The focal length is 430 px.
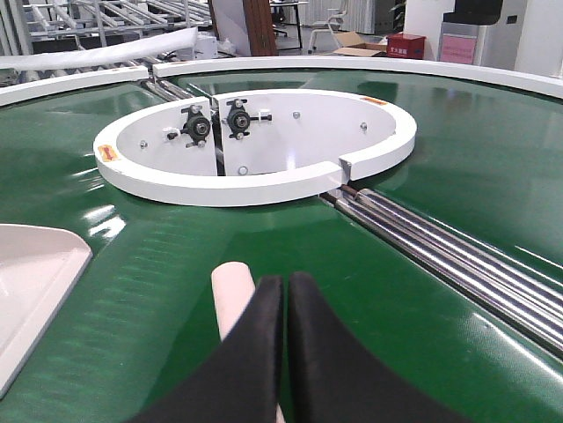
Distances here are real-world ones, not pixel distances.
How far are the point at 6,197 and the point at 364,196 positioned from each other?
573 mm

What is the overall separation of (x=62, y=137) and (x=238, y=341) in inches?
39.46

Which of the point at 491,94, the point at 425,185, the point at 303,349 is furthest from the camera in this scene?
the point at 491,94

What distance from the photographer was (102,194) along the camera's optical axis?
0.696 metres

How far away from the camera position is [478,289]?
473 mm

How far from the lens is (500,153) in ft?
2.697

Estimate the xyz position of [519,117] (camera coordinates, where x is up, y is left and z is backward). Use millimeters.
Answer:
(187, -550, -1015)

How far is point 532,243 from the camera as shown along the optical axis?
0.554m

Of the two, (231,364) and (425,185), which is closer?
(231,364)

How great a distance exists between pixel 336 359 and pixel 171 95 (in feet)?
4.232

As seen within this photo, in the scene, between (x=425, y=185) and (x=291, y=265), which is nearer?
(x=291, y=265)

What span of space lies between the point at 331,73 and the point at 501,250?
3.598ft

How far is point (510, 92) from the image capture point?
3.976ft

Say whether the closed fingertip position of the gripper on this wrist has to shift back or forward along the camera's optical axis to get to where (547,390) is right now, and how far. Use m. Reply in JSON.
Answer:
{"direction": "forward", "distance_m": 0.235}

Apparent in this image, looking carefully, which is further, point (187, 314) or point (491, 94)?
point (491, 94)

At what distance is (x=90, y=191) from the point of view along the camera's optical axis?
2.322 feet

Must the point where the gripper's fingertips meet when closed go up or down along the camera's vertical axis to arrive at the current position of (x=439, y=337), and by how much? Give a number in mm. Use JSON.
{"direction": "down", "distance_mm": 102}

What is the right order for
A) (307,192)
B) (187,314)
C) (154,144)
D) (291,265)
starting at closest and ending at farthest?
(187,314)
(291,265)
(307,192)
(154,144)

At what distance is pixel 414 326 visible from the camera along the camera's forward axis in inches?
16.72

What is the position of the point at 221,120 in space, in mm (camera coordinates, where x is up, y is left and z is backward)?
(199, 158, -1107)

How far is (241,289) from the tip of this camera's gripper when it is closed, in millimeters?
283

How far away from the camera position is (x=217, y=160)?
1145mm

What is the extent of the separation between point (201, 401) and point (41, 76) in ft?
6.591

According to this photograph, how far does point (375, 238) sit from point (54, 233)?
15.89 inches

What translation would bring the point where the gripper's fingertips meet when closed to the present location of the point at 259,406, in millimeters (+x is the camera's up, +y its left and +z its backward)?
(-13, 5, 30)

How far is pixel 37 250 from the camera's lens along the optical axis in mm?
536

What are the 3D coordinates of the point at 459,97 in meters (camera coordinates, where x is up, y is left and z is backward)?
(0.277, -0.484, -1.194)
